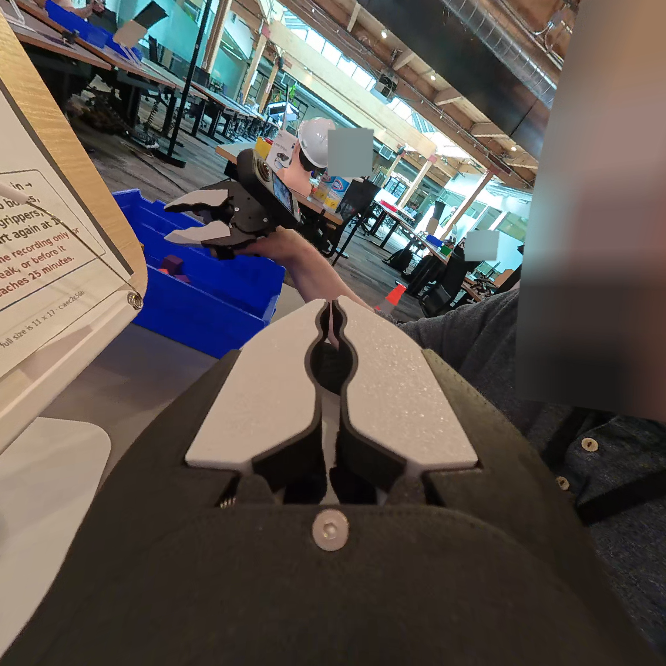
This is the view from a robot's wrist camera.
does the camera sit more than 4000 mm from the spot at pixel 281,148 no
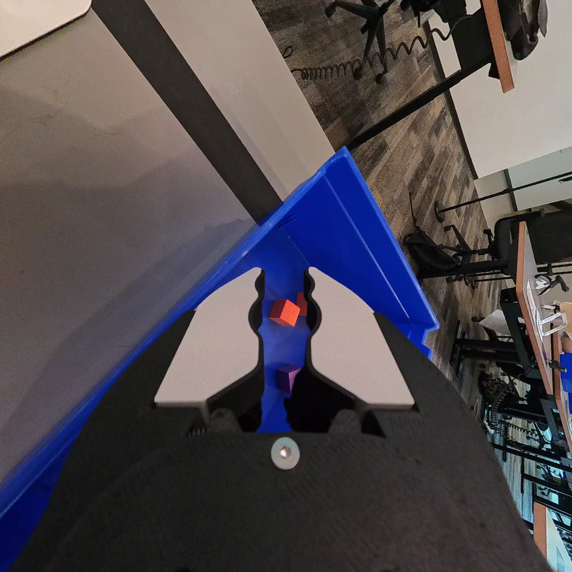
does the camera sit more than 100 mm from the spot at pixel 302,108 yes
